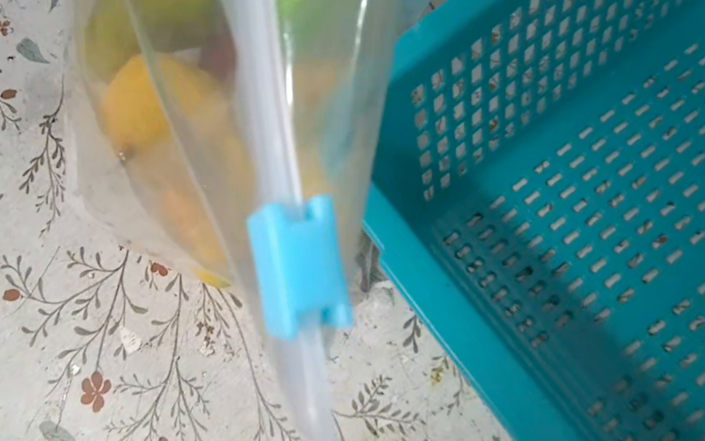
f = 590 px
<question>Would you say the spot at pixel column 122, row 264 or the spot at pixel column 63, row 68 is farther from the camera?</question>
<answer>The spot at pixel column 63, row 68 is further away.</answer>
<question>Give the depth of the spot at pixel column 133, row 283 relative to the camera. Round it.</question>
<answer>32cm from the camera.</answer>
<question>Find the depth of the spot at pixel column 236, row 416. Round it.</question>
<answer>Somewhere near 29cm.</answer>
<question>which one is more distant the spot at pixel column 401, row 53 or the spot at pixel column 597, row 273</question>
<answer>The spot at pixel column 597, row 273 is further.</answer>
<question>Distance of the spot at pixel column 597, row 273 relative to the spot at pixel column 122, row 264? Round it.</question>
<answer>~25cm</answer>
